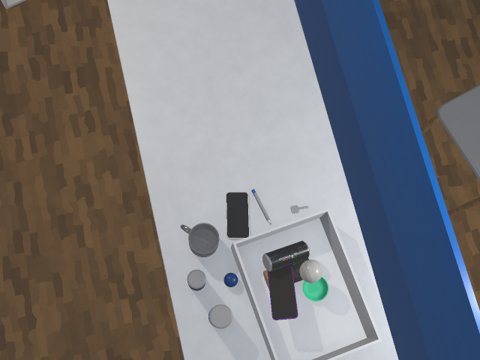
Euclidean distance the ball at (230,280) to the bowl at (316,289): 26 centimetres
the ball at (230,280) observed depth: 172 centimetres
spatial distance the point at (324,227) to the mug at (202,239): 38 centimetres
point-to-point distance the point at (293,323)–the can at (286,256): 22 centimetres
less depth (the bowl at (316,289) vs the point at (386,302)): The bowl at (316,289)
